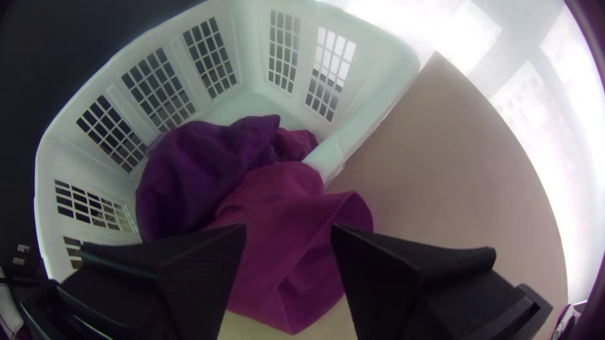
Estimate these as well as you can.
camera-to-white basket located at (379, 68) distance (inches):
11.0
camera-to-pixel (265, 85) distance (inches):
20.3
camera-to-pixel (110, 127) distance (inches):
12.8
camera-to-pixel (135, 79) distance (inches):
12.3
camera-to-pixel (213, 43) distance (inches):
15.3
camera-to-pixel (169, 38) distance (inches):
12.3
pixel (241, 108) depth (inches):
20.2
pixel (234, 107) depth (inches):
20.2
